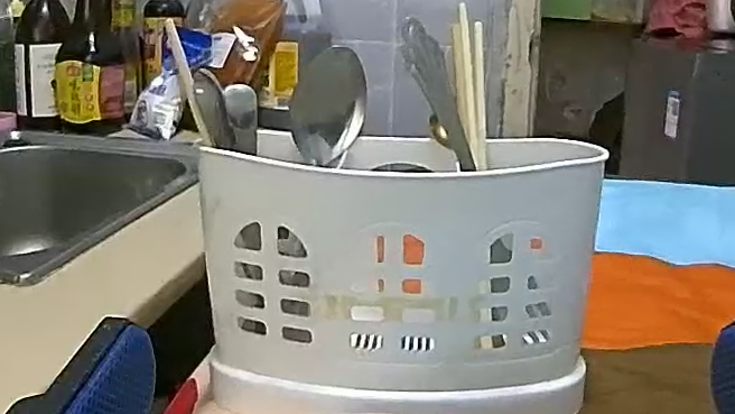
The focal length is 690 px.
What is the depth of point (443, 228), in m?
0.281
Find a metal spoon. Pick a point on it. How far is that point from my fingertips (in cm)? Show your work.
Where the fingertips would meet: at (423, 311), depth ≈ 13.1 cm
Metal spoon: at (331, 85), depth ≈ 33.3 cm
Forward = object depth − fingertip depth = 33.3 − 13.1 = 20.2 cm
Right of the fingertips ≈ -4.6 cm
Down from the fingertips ≈ -5.7 cm
Distance = √(forward² + right² + down²) = √(20.2² + (-4.6)² + (-5.7)²) = 21.5 cm
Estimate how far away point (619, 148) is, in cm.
185.7
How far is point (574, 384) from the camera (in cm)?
31.3
